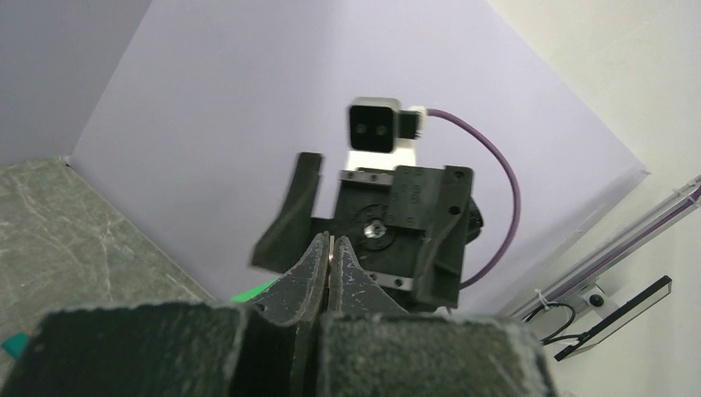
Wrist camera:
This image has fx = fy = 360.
Figure out whether point (659,367) or point (59,214) is nearer the camera. -> Point (59,214)
Length of the straight line joining point (659,367) and point (597,89)? -> Approx. 72.0 cm
What's the depth to point (275,115)? -> Approx. 77.1 cm
Tell me the distance between the camera and point (597,89). -> Approx. 71.7 cm
Let me know the depth of point (266,115). -> Approx. 77.4 cm
40 cm: is point (233,50) farther than that from the camera? Write 1 for yes and 0 for no. -> 1
